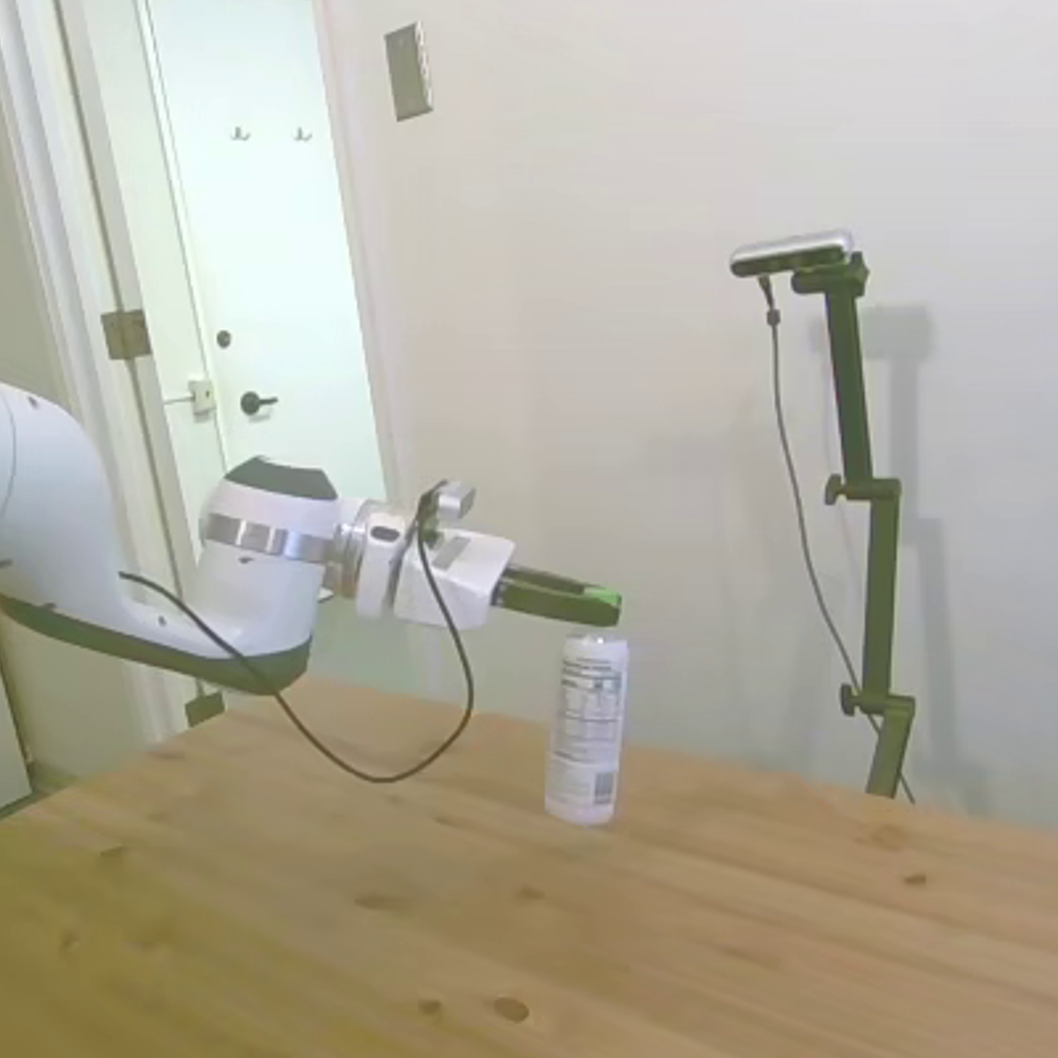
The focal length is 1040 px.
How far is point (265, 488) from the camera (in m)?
0.77
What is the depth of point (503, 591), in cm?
84.4
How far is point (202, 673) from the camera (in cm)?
74.9
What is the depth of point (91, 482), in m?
0.63
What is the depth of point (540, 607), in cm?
85.0
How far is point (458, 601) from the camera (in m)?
0.79
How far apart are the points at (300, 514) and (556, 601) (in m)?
0.22
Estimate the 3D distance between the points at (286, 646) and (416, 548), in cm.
12.8
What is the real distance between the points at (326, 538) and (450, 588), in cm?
10.3
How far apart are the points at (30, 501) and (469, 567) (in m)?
0.35
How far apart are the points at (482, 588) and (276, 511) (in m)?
0.16
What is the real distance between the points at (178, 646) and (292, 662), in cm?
9.5
